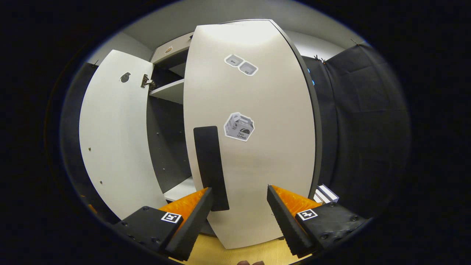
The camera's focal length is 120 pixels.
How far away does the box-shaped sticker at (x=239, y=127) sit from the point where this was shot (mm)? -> 210 mm or so.
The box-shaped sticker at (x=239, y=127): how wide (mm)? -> 51 mm wide.
